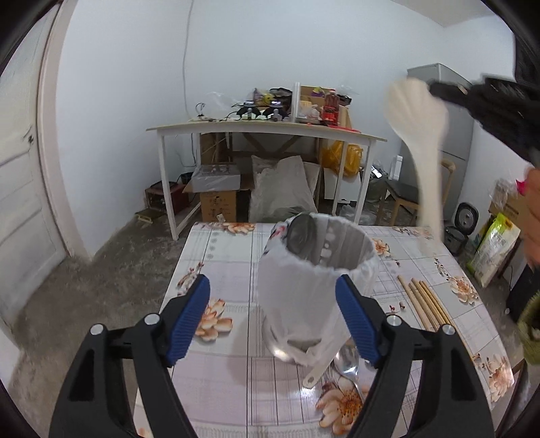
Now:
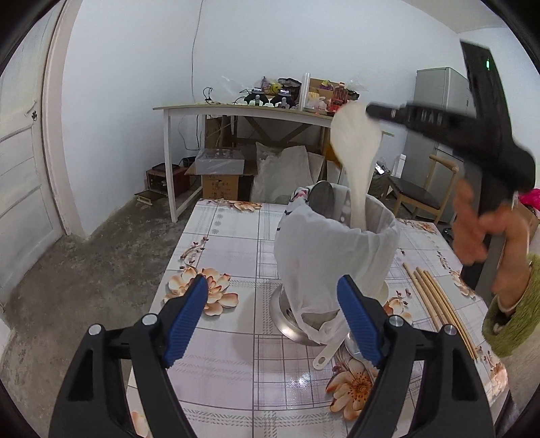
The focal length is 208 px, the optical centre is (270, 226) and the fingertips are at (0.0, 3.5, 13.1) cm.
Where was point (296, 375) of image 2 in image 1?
[286, 394]
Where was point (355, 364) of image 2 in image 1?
[344, 382]
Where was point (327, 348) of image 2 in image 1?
[316, 369]
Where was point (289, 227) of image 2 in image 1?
[266, 268]
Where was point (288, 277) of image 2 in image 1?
[271, 309]
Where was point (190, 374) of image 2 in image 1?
[190, 394]
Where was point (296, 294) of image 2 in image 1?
[280, 323]
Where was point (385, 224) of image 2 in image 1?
[366, 252]
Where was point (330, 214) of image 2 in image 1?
[311, 244]
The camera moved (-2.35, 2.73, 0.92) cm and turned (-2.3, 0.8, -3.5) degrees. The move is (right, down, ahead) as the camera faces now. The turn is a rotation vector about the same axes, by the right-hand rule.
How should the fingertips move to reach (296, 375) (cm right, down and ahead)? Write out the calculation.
Match in image 1: (286, 394)
Lens distortion: too large to triangulate
Depth by eye ≈ 18.8 cm
Right of the camera ≈ 2.9 cm
Down from the camera ≈ 16.7 cm
Offset = (right, down, depth) - fingertips = (2.9, 16.7, 18.8) - (0.0, 3.5, 13.1) = (2.9, 13.2, 5.7) cm
Between the fingers? no
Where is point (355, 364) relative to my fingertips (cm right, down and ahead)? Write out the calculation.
Match in image 1: (344, 382)
Lens distortion: too large to triangulate
Depth by eye ≈ 19.9 cm
Right of the camera ≈ 10.4 cm
Down from the camera ≈ 17.0 cm
Offset = (right, down, depth) - fingertips = (10.4, 17.0, 19.9) - (0.0, 3.5, 13.1) = (10.4, 13.5, 6.8) cm
Between the fingers? no
